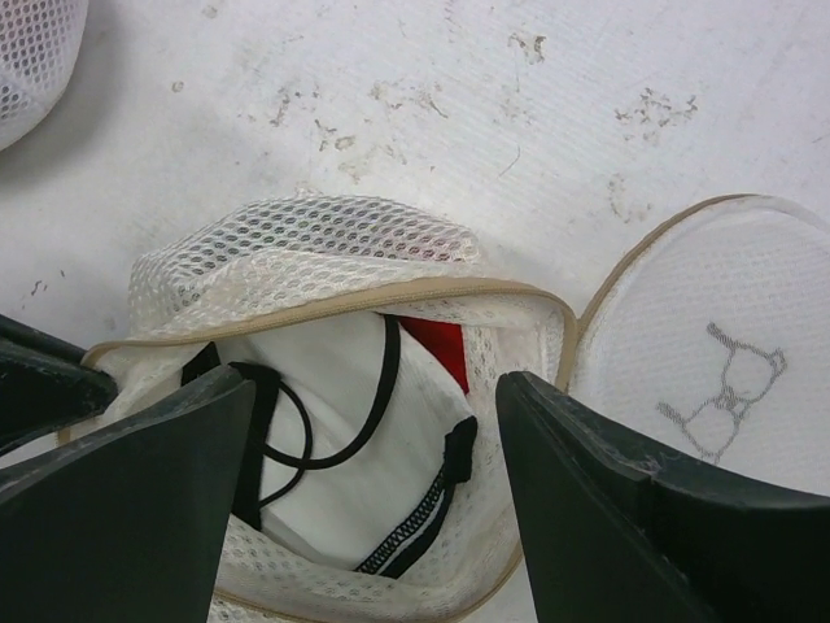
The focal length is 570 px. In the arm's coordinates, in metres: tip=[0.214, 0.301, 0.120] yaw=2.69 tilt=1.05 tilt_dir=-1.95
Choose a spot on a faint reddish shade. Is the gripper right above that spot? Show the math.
Faint reddish shade: at (437, 336)
Going straight down, the gripper lands at: (388, 385)
Gap right in the picture ~ 0.017 m
Gap up in the picture ~ 0.016 m
Picture right, in the arm's axes = (cos(yaw), sin(yaw)) = (cos(2.69), sin(2.69)) = (-0.900, 0.436)
Picture up, in the arm's axes = (-sin(yaw), cos(yaw)) = (-0.436, -0.900)
Move = gap right * picture right + gap up * picture up = 0.017 * (-0.900, 0.436) + 0.016 * (-0.436, -0.900) = (-0.022, -0.007) m
Goal = tip + move = (0.214, 0.301) + (-0.022, -0.007) = (0.192, 0.294) m
Length of the move = sqrt((-0.022)**2 + (-0.007)**2) = 0.023 m
Lined up (within 0.02 m)? 0.023 >= 0.02, so no
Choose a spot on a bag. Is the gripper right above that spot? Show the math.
Bag: at (315, 258)
Going straight down, the gripper lands at: (388, 385)
Gap right in the picture ~ -0.018 m
Gap up in the picture ~ 0.037 m
Picture right, in the arm's axes = (cos(yaw), sin(yaw)) = (cos(2.69), sin(2.69)) = (-0.900, 0.436)
Picture up, in the arm's axes = (-sin(yaw), cos(yaw)) = (-0.436, -0.900)
Move = gap right * picture right + gap up * picture up = -0.018 * (-0.900, 0.436) + 0.037 * (-0.436, -0.900) = (0.000, -0.041) m
Goal = tip + move = (0.214, 0.301) + (0.000, -0.041) = (0.214, 0.260) m
Length of the move = sqrt(0.000**2 + (-0.041)**2) = 0.041 m
Lined up (within 0.02 m)? 0.041 >= 0.02, so no
